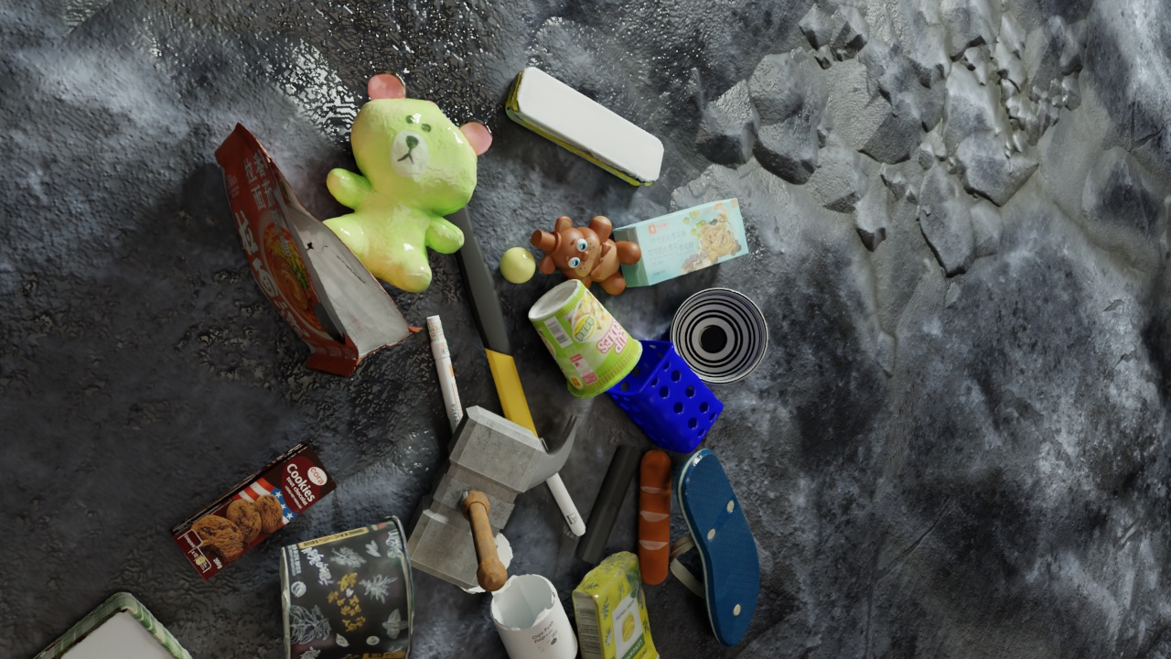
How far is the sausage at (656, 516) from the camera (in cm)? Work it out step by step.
Edges: (655, 449), (652, 585)
Physical span across the view ≈ 16.8 cm
Span in the image = √((655 - 652)² + (585 - 449)²) = 136 px
Focal length ≈ 840 px
Depth = focal length · physical span / span in the image = 840 · 16.8 / 136 = 103.8 cm
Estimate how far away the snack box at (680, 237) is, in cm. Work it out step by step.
Edges: (622, 267), (745, 232)
Physical span across the view ≈ 16.0 cm
Span in the image = √((745 - 622)² + (267 - 232)²) = 128 px
Depth = focal length · physical span / span in the image = 840 · 16.0 / 128 = 105.0 cm
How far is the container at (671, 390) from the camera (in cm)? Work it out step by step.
Edges: (640, 341), (716, 420)
Physical span across the view ≈ 13.3 cm
Span in the image = √((716 - 640)² + (420 - 341)²) = 110 px
Depth = focal length · physical span / span in the image = 840 · 13.3 / 110 = 101.6 cm
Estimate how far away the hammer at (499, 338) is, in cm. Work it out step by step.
Edges: (461, 210), (550, 478)
Physical span across the view ≈ 31.0 cm
Span in the image = √((550 - 461)² + (478 - 210)²) = 282 px
Depth = focal length · physical span / span in the image = 840 · 31.0 / 282 = 92.3 cm
